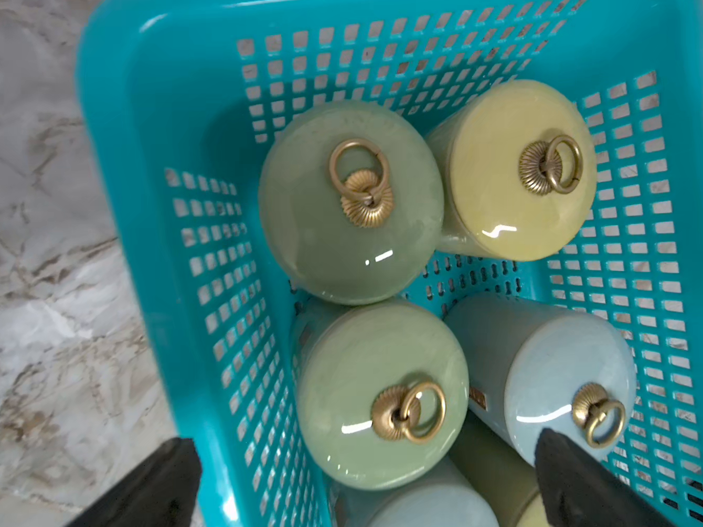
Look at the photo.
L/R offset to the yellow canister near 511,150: right 2.5 inches
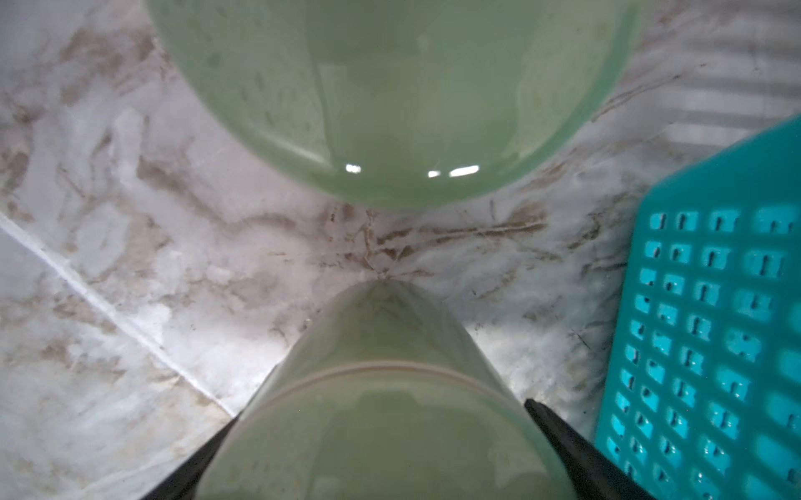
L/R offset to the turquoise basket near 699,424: right 3.8 inches
